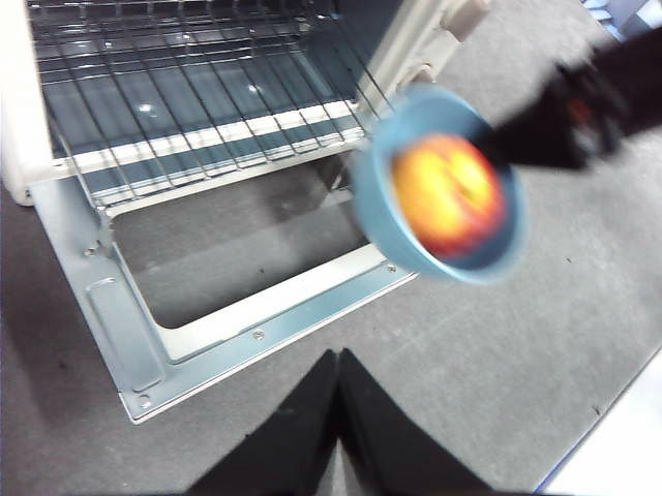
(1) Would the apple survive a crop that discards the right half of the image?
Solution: no
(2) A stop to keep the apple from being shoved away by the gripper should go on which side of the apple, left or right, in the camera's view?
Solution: right
